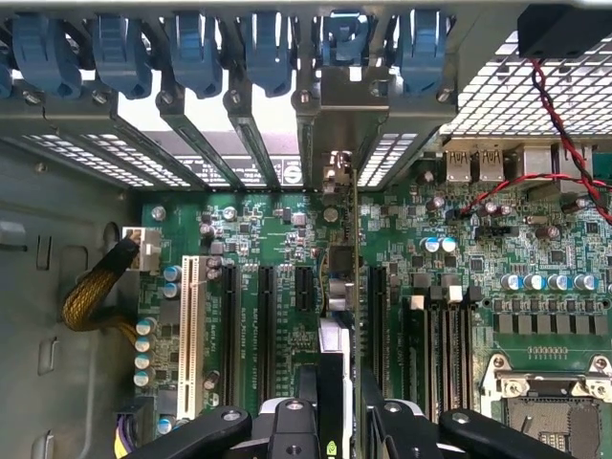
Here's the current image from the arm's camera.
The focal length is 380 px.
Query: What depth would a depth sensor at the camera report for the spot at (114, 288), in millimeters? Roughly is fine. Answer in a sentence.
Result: From the lens, the spot at (114, 288) is about 197 millimeters away.
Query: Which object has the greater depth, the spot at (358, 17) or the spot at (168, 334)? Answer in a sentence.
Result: Of the pair the spot at (358, 17) and the spot at (168, 334), the one farther out is the spot at (168, 334).
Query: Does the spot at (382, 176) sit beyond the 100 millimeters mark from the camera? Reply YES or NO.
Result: YES.
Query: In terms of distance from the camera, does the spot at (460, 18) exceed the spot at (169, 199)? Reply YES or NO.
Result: NO.
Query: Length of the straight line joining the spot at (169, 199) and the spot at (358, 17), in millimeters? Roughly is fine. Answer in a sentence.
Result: A string stretched from the spot at (169, 199) to the spot at (358, 17) would measure 159 millimeters.
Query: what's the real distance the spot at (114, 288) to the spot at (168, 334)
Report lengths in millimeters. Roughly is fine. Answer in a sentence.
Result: The Euclidean distance from the spot at (114, 288) to the spot at (168, 334) measures 39 millimeters.
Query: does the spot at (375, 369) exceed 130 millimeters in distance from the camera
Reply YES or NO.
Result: YES.
